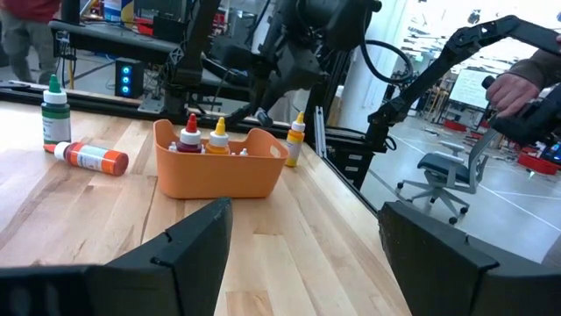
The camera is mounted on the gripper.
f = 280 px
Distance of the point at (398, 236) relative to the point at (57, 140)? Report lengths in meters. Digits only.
0.55
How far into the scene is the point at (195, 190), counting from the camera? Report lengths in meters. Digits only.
0.43
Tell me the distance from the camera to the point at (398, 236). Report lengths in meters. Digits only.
0.09
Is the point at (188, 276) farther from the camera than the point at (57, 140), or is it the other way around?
point at (57, 140)
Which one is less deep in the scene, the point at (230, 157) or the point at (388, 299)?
point at (388, 299)
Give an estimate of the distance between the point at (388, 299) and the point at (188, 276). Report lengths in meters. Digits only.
0.34
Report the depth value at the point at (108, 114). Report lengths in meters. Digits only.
0.66
